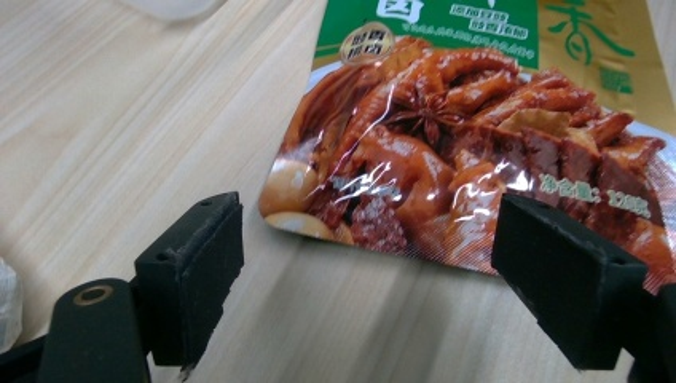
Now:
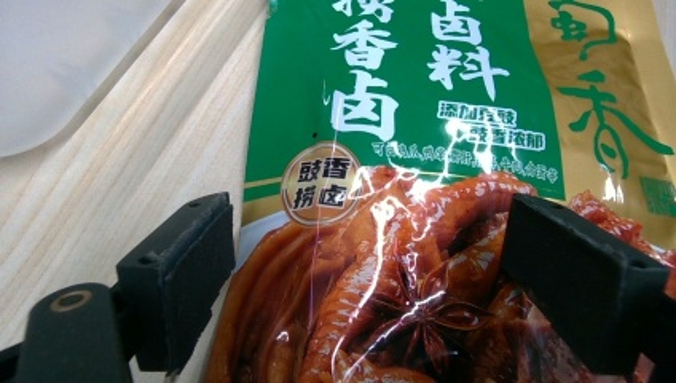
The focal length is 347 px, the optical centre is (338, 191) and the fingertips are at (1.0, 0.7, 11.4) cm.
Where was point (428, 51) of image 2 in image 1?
out of view
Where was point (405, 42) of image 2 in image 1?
out of view
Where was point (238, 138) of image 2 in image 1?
[315, 24]
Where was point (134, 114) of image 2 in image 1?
[249, 7]
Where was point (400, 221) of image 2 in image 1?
[417, 63]
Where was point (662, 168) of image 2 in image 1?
[621, 64]
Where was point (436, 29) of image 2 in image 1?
out of view
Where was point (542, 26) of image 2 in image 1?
out of view
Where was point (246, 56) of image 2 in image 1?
out of view
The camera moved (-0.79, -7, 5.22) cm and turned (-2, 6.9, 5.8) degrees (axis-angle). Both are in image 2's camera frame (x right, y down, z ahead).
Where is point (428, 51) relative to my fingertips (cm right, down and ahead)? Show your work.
In image 1: out of view, so can't triangulate
Depth ≈ 12.6 cm
Right of the camera = (x − centre x) × depth / focal length = (428 − 338) × 12.6 / 347 = 3.3 cm
Down from the camera = (y − centre y) × depth / focal length = (51 − 191) × 12.6 / 347 = -5.1 cm
Offset = (right, down, depth) − fingertips = (3.3, -5.1, 12.6) − (1.0, 0.7, 11.4) = (2.3, -5.8, 1.2) cm
Between the fingers? no
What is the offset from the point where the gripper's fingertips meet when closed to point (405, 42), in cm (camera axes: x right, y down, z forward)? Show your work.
In image 1: out of view, so can't triangulate
Depth ≈ 12.8 cm
Right of the camera = (x − centre x) × depth / focal length = (405 − 338) × 12.8 / 347 = 2.5 cm
Down from the camera = (y − centre y) × depth / focal length = (42 − 191) × 12.8 / 347 = -5.5 cm
Offset = (right, down, depth) − fingertips = (2.5, -5.5, 12.8) − (1.0, 0.7, 11.4) = (1.5, -6.2, 1.4) cm
Between the fingers? no
